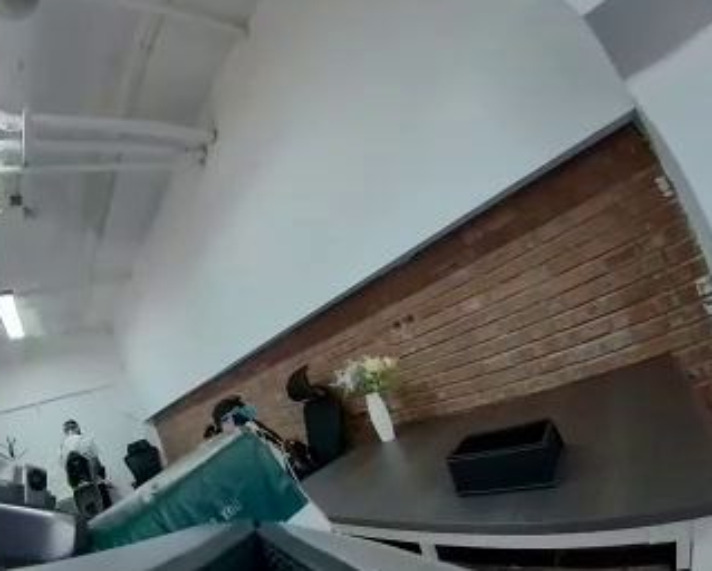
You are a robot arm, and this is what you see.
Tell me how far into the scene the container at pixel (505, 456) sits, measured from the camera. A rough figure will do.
About 0.6 m

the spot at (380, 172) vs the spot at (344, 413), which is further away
The spot at (344, 413)

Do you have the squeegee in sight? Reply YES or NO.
NO

